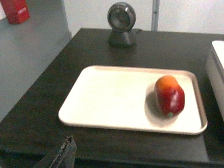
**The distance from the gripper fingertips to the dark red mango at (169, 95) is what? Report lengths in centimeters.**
30.7 centimeters

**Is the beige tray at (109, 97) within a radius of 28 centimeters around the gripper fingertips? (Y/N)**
N

